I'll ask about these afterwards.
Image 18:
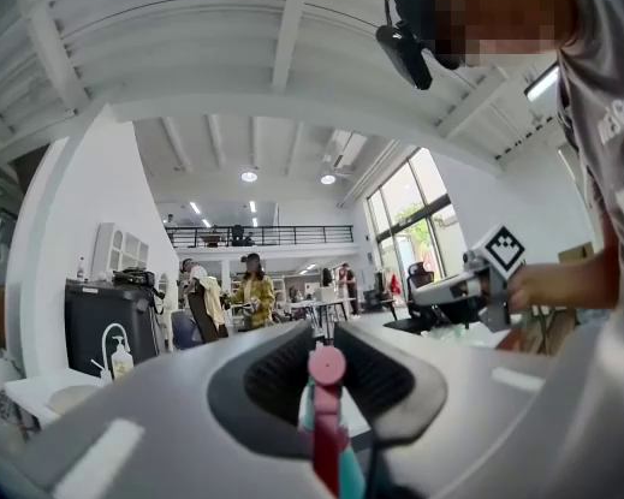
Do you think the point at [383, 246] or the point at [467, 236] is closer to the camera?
the point at [467, 236]
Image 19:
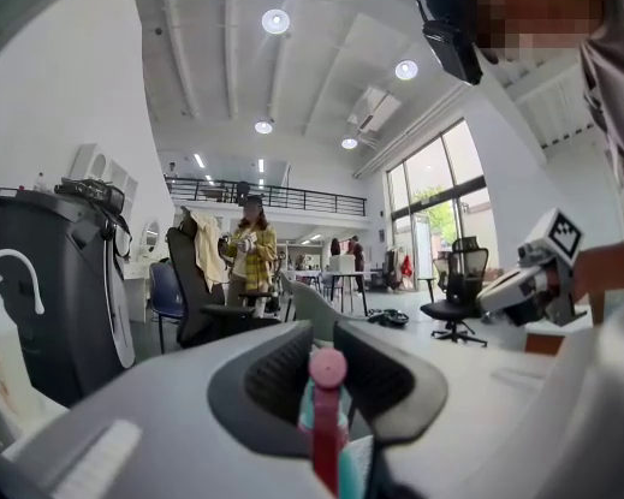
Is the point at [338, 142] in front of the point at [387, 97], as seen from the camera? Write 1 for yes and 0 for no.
0
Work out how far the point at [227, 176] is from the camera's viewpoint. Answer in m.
approximately 7.50 meters
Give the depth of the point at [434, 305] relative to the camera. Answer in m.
approximately 1.63 meters
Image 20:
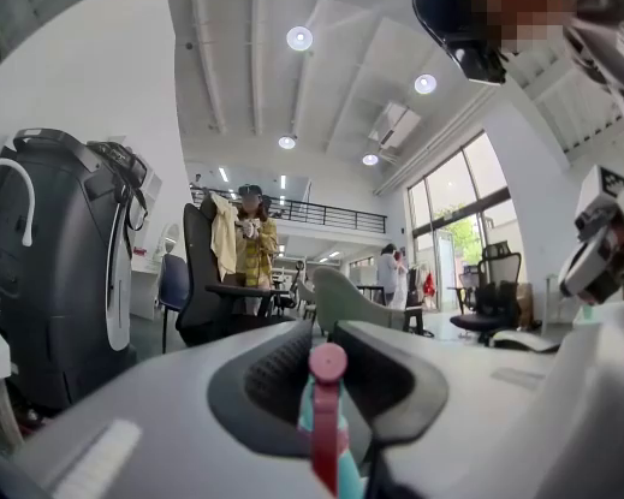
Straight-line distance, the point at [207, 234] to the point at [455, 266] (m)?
approximately 5.47 meters
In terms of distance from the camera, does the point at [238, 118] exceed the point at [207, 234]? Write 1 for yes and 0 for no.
1
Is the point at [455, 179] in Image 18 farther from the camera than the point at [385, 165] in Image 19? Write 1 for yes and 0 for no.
0
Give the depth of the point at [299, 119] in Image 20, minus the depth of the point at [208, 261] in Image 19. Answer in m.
4.00 meters
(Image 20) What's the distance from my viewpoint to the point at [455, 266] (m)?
approximately 4.09 meters
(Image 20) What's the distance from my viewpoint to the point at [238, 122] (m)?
approximately 5.35 meters
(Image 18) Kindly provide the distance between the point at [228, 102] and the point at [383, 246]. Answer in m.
approximately 6.18 meters
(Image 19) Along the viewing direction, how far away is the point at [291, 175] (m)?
approximately 6.09 meters
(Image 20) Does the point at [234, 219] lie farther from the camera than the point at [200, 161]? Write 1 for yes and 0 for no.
0
